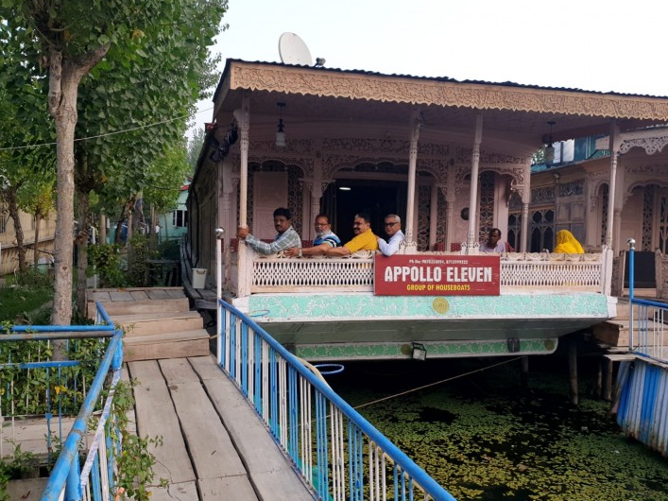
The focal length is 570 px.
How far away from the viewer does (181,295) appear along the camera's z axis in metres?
10.9

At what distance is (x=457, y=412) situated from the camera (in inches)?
388

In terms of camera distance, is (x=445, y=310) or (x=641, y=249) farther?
(x=641, y=249)

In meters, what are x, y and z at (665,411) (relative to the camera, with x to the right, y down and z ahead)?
(5.00, 2.43, 8.48)

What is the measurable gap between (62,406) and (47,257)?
27.5 m

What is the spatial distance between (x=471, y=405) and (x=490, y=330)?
5.47ft

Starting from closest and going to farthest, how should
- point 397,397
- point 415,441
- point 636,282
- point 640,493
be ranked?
point 640,493 < point 415,441 < point 397,397 < point 636,282

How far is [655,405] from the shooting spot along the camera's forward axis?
343 inches

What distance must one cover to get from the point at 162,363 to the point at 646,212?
12553 mm

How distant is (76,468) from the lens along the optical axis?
228 cm

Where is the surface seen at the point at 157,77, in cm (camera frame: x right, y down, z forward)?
(-288, -283, 930)

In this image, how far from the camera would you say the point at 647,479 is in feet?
25.1

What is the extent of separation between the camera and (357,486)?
10.9ft

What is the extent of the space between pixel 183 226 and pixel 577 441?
34.2m

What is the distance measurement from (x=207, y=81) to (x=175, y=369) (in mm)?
26764

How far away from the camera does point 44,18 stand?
5.69 meters

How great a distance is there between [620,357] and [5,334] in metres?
8.76

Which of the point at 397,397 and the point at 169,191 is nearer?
the point at 397,397

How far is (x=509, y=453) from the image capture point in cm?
817

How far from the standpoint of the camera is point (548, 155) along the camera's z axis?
1218 cm

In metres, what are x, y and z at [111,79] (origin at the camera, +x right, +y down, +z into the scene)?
(-3.33, -2.56, 8.55)

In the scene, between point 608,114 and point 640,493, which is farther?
point 608,114

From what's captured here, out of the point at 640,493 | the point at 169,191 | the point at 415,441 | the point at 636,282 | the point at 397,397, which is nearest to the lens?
the point at 640,493
